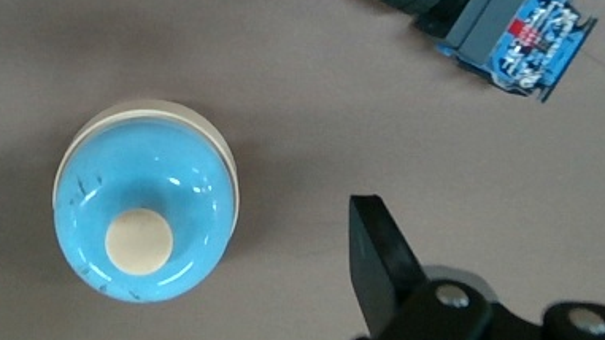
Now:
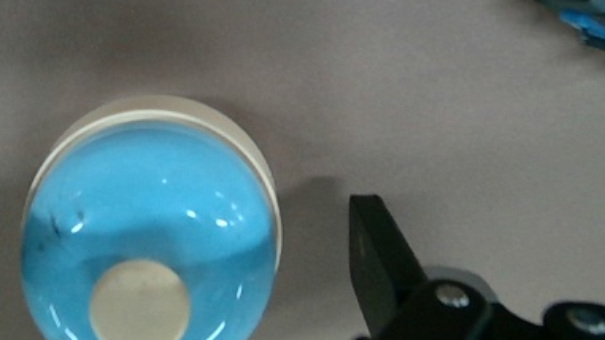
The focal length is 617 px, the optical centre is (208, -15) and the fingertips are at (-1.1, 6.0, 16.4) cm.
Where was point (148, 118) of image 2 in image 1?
[146, 115]
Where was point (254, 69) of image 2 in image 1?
[221, 81]
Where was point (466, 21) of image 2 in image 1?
[374, 48]
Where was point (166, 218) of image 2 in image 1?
[158, 183]
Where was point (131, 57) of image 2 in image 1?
[133, 71]
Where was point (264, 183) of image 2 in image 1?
[227, 164]
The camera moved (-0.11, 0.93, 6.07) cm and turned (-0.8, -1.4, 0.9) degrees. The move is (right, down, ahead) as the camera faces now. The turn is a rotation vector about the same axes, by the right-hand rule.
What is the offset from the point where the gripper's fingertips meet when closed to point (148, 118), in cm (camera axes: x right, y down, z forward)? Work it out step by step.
In image 1: (146, 115)
Lens distortion: small
Without the rotation = (146, 115) rotated by (0.8, 1.4, -0.9) degrees = (163, 107)
Parallax in x = 163 - 148 = 15 px
Pixels from centre = 163 - 208 = -45 px
Depth = (focal length * move right - pixels from centre * move ahead) / parallax = (617 * (-0.11) - (-45) * 6.07) / 15 = (-67.87 - (-273.15)) / 15 = 205.28 / 15 = 13.7 cm
Right of the camera = (x - centre x) * depth / focal length = (148 - 208) * 13.7 / 617 = -1.3 cm
Down from the camera = (y - centre y) * depth / focal length = (118 - (-15)) * 13.7 / 617 = 3.0 cm
Offset = (right, down, depth) - fingertips = (-1.3, 3.0, 13.7) - (-1.1, 6.0, 16.4) = (-0.2, -3.0, -2.7) cm
Would the fingertips close on that exact spot? no
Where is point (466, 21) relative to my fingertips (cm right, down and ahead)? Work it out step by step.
In image 1: (374, 48)
Lens distortion: small
Without the rotation = (374, 48) rotated by (0.8, 1.4, -0.9) degrees = (391, 37)
Parallax in x = 391 - 466 = -75 px
Pixels from centre = 391 - 208 = 183 px
Depth = (focal length * move right - pixels from centre * move ahead) / parallax = (617 * (-0.11) - 183 * 6.07) / (-75) = (-67.87 - 1110.81) / (-75) = -1178.68 / (-75) = 15.7 cm
Right of the camera = (x - centre x) * depth / focal length = (466 - 208) * 15.7 / 617 = 6.6 cm
Down from the camera = (y - centre y) * depth / focal length = (21 - (-15)) * 15.7 / 617 = 0.9 cm
Offset = (right, down, depth) - fingertips = (6.6, 0.9, 15.7) - (-1.1, 6.0, 16.4) = (7.7, -5.1, -0.7) cm
Would the fingertips close on that exact spot? no
